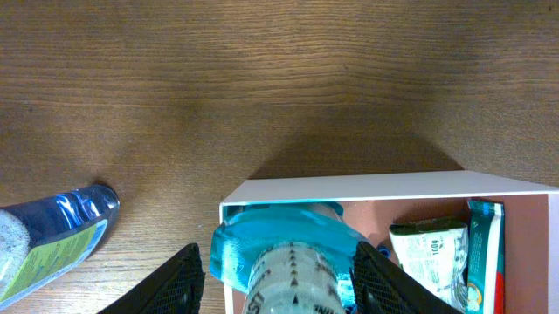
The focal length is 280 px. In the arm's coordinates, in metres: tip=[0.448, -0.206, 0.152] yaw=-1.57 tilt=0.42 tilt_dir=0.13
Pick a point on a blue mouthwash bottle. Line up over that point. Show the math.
Blue mouthwash bottle: at (55, 227)
Spot straight below the gripper: (289, 189)
Offset right in the picture ≈ -0.159 m
Offset up in the picture ≈ -0.018 m
Picture right, in the arm's axes = (cos(yaw), sin(yaw)) = (cos(-1.57), sin(-1.57)) = (0.001, -1.000)
Picture up, in the arm's axes = (-sin(yaw), cos(yaw)) = (1.000, 0.001)
Move = offset right × picture right + offset up × picture up = -0.159 × (0.001, -1.000) + (-0.018) × (1.000, 0.001) = (-0.018, 0.159) m
Target = tip + move = (0.448, -0.206) + (-0.018, 0.159) = (0.430, -0.047) m
Length of the move = √((-0.018)² + 0.159²) = 0.160 m
Lined up before moving (within 0.02 m)? 0.160 ≥ 0.02, so no
